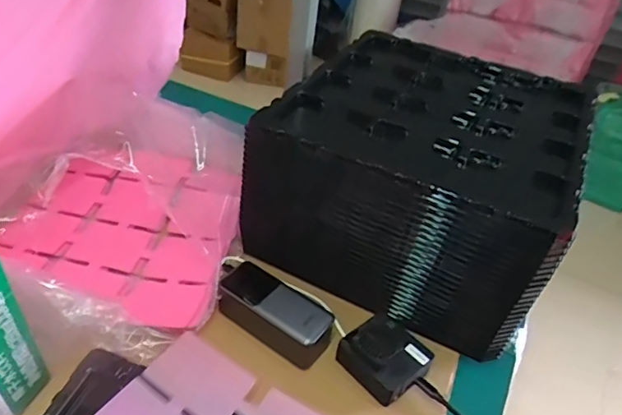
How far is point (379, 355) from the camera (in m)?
0.52
